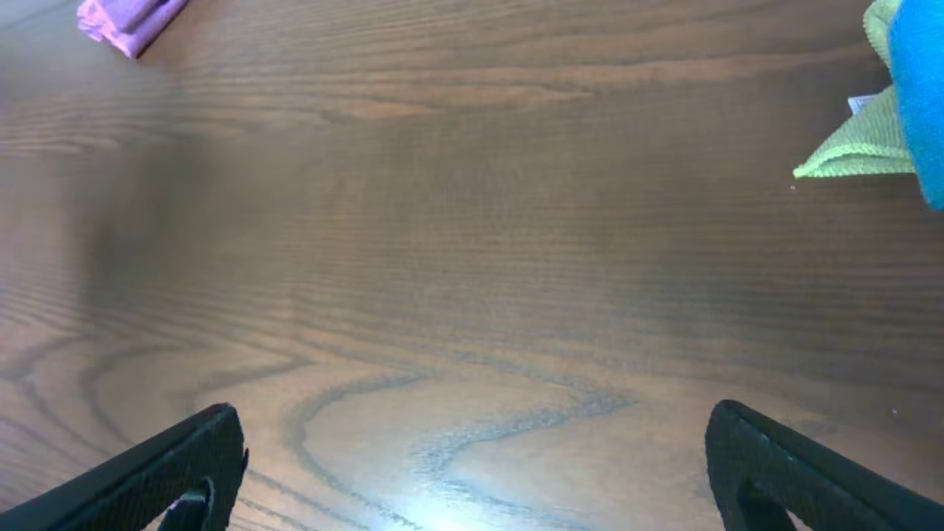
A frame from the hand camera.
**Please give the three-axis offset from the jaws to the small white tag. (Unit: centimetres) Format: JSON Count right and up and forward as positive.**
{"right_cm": 19.5, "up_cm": 4.6, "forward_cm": 17.8}

